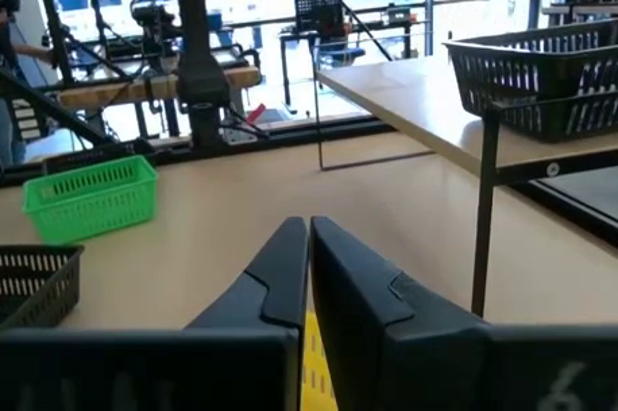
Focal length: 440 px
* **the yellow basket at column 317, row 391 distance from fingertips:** 20.0 centimeters.
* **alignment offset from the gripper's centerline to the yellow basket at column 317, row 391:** 1.4 centimeters right and 16.6 centimeters down.
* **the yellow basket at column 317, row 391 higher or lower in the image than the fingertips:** Lower.
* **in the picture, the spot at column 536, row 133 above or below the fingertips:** Above.
